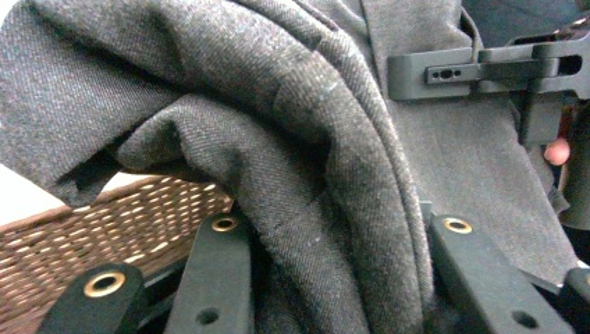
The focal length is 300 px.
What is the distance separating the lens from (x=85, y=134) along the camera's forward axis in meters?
0.072

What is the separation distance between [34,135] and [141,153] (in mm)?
24

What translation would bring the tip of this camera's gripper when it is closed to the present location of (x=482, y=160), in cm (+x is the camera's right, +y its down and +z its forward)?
(7.7, -1.1, 2.5)

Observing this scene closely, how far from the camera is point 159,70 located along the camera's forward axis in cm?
6.9

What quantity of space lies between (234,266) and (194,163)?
0.025 meters

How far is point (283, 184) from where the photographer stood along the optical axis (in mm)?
67

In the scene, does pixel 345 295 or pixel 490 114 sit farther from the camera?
pixel 490 114

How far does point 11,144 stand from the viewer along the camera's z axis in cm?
6.9

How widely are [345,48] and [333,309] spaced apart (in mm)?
55

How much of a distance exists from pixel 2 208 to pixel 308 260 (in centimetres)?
45.3

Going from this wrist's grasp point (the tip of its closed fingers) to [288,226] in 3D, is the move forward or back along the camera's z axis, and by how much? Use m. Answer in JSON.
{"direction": "back", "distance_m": 0.047}

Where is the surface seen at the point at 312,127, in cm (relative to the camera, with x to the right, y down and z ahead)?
(0.4, -0.8, 6.2)

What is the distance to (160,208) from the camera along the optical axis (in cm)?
30.7

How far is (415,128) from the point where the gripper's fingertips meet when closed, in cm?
6.3

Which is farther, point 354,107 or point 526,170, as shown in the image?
point 526,170

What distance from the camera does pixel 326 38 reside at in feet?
0.199

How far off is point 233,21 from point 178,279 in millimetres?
58

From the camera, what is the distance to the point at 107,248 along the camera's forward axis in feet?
0.975

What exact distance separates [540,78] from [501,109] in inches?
0.76

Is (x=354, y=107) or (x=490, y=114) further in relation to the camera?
(x=490, y=114)

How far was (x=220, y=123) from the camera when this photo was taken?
0.068 m

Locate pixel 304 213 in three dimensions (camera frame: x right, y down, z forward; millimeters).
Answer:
(2, 10, 67)

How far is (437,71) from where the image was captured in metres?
0.143

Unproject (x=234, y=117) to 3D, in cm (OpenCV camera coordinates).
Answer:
(-1.4, -1.1, 6.8)

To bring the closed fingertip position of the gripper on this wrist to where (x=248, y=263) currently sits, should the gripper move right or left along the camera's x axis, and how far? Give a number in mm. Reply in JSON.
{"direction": "left", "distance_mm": 19}
